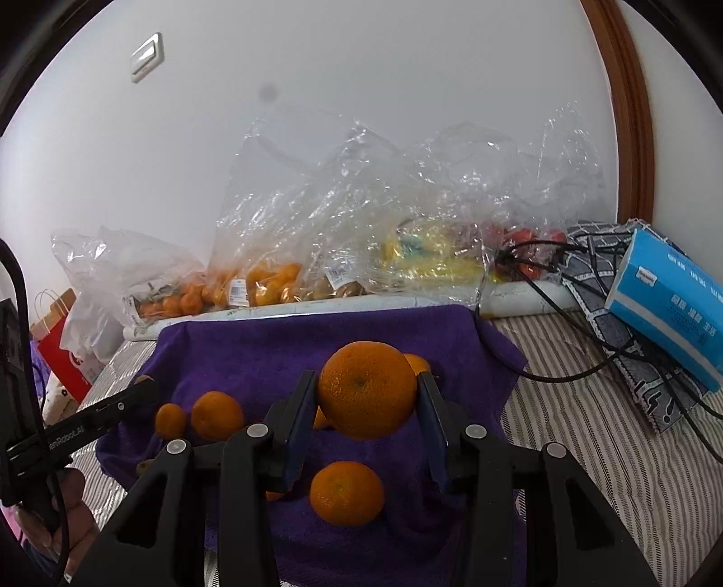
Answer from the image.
**Question:** Give the range difference of the surface at (344, 226) relative to the large orange located at (367, 389). Round it.
**Answer:** 22 cm, approximately.

